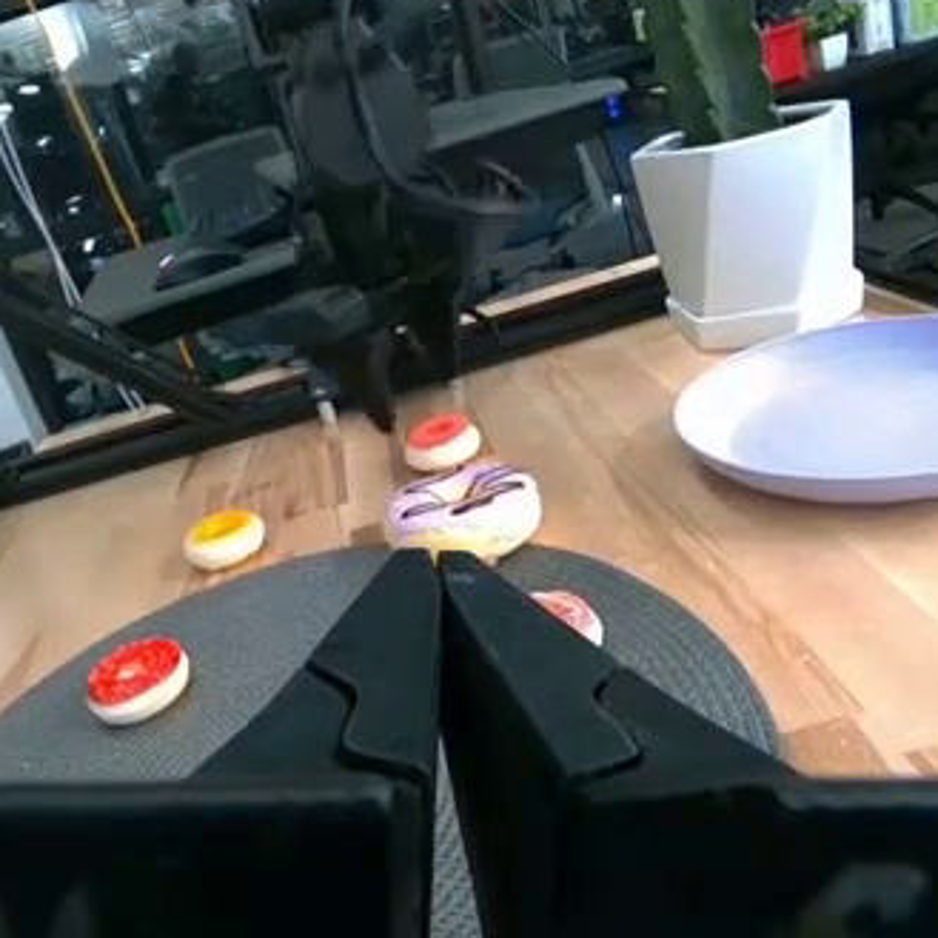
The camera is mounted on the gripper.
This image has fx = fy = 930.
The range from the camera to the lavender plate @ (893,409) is 19 in.
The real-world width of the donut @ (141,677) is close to 2 in.
